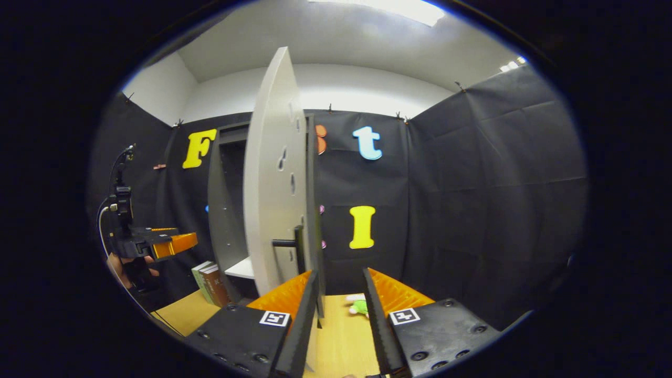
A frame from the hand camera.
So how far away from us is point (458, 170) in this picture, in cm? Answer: 70.0
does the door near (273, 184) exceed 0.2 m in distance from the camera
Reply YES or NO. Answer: NO.
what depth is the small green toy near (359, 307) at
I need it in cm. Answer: 59.2
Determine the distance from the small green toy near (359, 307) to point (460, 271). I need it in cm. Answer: 55.1
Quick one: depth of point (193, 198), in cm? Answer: 69.4
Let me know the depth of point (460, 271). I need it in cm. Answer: 60.6
